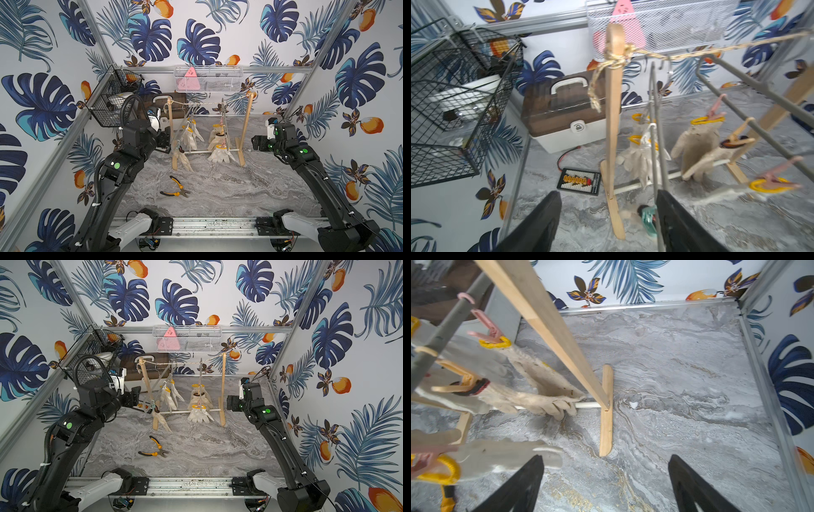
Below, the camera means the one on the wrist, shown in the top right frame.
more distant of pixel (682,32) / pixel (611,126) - pixel (682,32)
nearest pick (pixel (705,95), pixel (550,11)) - pixel (550,11)
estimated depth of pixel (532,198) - 478mm
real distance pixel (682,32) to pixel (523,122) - 535mm
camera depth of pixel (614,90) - 151mm
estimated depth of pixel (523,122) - 430mm
